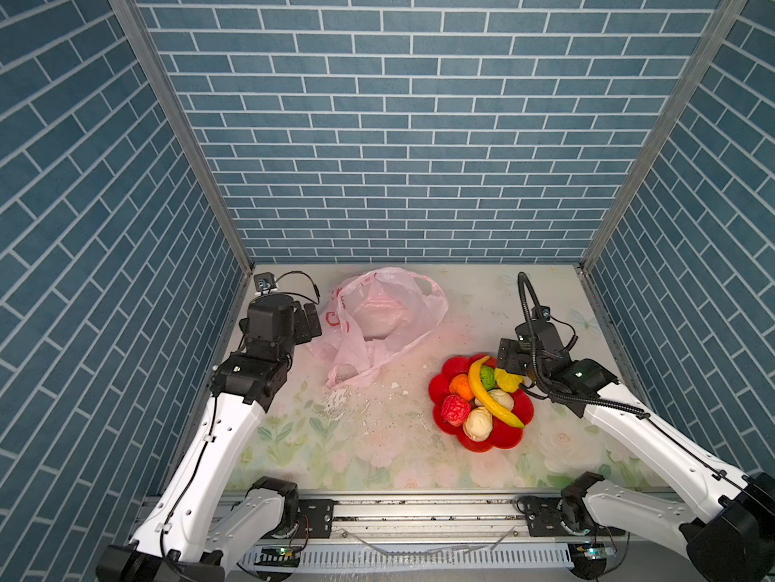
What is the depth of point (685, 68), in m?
0.806
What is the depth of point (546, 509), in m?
0.759
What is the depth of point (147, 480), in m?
0.780
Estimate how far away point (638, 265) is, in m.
1.010
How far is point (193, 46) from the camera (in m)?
0.771
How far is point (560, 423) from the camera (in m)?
0.890
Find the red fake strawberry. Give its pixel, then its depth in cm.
(455, 408), 83.3 cm
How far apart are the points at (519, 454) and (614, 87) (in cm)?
89.3
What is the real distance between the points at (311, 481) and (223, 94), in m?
0.921
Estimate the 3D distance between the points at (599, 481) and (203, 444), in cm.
66.8
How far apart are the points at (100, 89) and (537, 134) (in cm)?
94.7
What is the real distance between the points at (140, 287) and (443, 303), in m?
0.684
